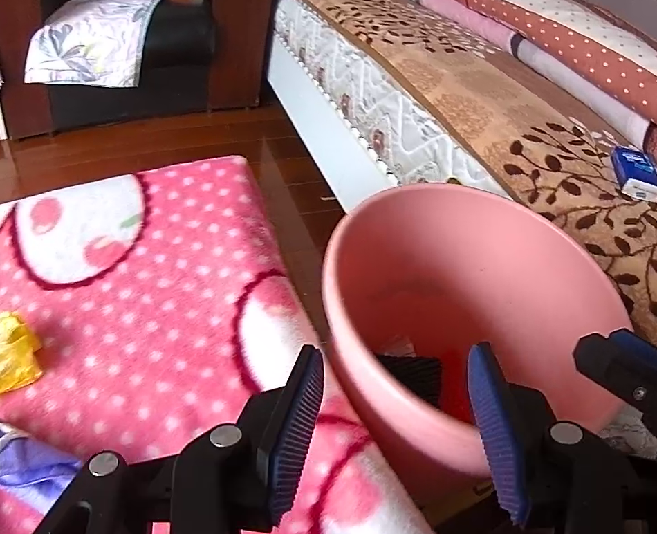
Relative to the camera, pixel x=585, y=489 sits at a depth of 5.7 cm.
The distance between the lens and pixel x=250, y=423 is 8.8 cm.
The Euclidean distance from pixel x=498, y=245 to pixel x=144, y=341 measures 29.4 cm.
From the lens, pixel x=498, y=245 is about 35.5 cm away.
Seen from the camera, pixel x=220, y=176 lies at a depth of 33.3 cm.
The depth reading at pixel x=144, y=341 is 23.8 cm.
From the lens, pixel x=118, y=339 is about 23.5 cm away.
